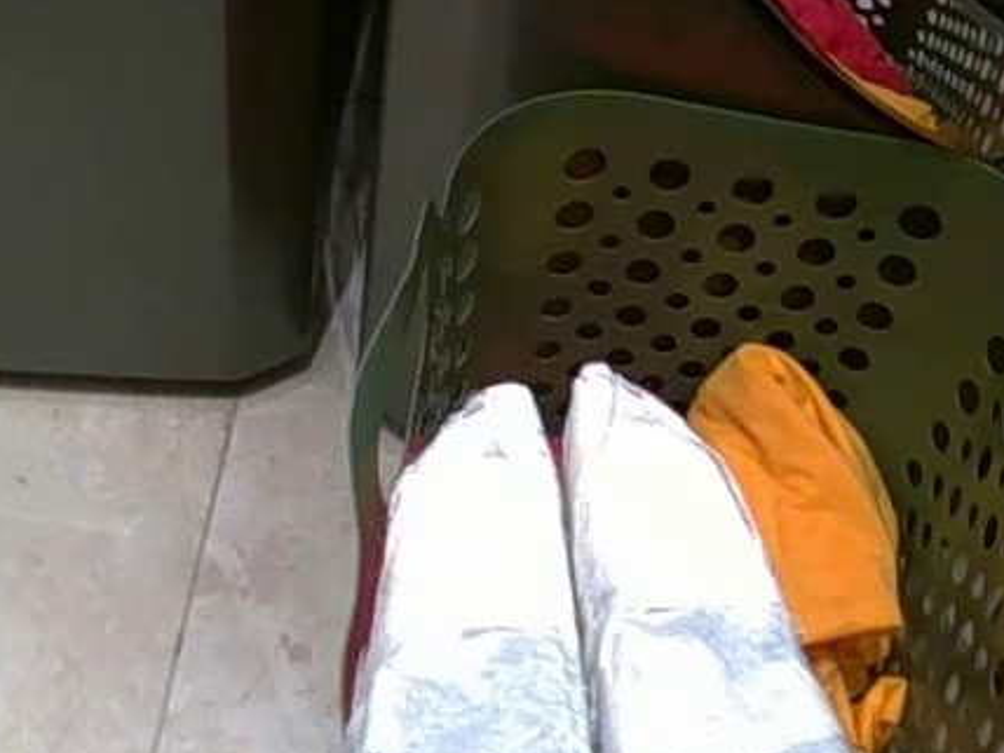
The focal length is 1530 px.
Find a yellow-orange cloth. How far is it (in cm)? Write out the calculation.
Position in the image: (801, 505)
Edges: (736, 348), (909, 697)
Size in the image = sqrt((909 - 736)^2 + (697 - 348)^2) = 390 px
True size: about 19.0 cm
Depth = focal length * true size / size in the image = 1530 * 19.0 / 390 = 74.5 cm
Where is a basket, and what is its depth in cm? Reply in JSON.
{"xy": [988, 346], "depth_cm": 69.9}
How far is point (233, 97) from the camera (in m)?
0.74
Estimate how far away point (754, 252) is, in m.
0.72
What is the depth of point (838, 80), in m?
0.65
